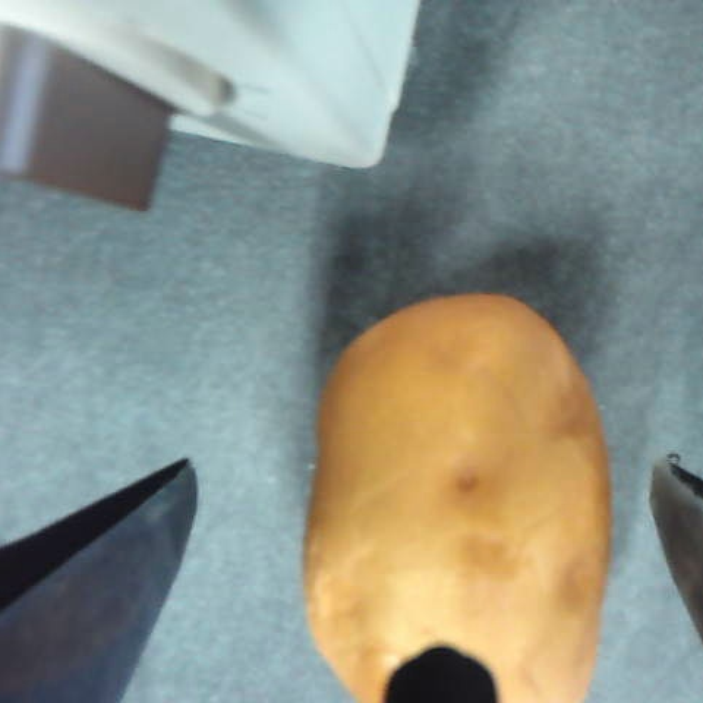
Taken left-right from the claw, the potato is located 4mm right.
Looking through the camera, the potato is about 103mm away.
